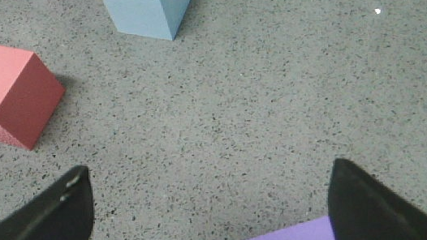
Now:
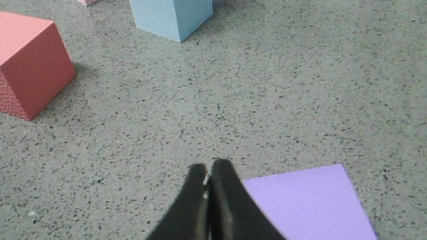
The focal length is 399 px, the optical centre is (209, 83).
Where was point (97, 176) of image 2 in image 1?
[109, 206]
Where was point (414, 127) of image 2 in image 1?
[399, 125]
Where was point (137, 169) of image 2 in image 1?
[146, 195]
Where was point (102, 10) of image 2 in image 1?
[76, 4]
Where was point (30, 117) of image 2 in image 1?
[30, 147]
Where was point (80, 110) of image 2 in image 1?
[78, 133]
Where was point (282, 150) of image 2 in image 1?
[280, 162]
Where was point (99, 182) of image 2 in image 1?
[113, 213]
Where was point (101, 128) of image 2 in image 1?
[103, 152]
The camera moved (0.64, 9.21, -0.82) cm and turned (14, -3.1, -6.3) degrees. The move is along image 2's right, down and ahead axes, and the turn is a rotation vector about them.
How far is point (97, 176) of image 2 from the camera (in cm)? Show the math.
Match in image 1: (109, 206)
Lens distortion: small
Corrected for the turn = (109, 206) rotated by (-14, 3.1, 6.3) degrees = (102, 309)
Disparity in y = 309 - 176 = 133 px
Pixels from centre = 309 - 83 = 226 px
Depth = (focal length * move down - pixels from centre * move ahead) / disparity = (399 * 9.21 - 226 * (-0.82)) / 133 = (3674.79 - (-185.32)) / 133 = 3860.11 / 133 = 29.0 cm
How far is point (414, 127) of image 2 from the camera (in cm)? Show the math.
Match in image 1: (399, 125)
Lens distortion: small
Corrected for the turn = (399, 125) rotated by (-14, 3.1, 6.3) degrees = (428, 256)
Disparity in y = 256 - 127 = 129 px
Pixels from centre = 256 - 83 = 173 px
Depth = (focal length * move down - pixels from centre * move ahead) / disparity = (399 * 9.21 - 173 * (-0.82)) / 129 = (3674.79 - (-141.86)) / 129 = 3816.65 / 129 = 29.6 cm
